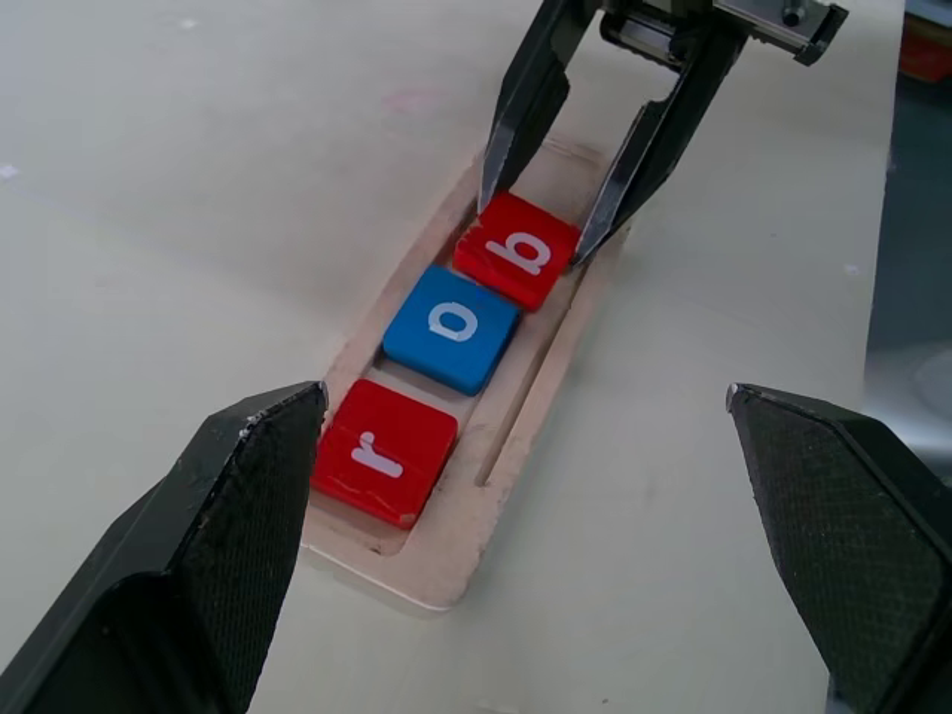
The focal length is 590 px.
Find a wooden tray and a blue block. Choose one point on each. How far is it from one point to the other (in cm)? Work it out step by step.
Wooden tray: at (424, 564), depth ≈ 13.9 cm
Blue block: at (451, 330), depth ≈ 16.6 cm
Gap in the image plane ≈ 5.7 cm
Depth gap = 16.6 − 13.9 = 2.7 cm
Distance = √(gap in the image plane² + depth gap²) = √(5.7² + 2.7²) = 6.3 cm
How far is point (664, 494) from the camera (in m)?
0.157
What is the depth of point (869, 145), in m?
0.239
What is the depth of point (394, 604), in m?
0.135
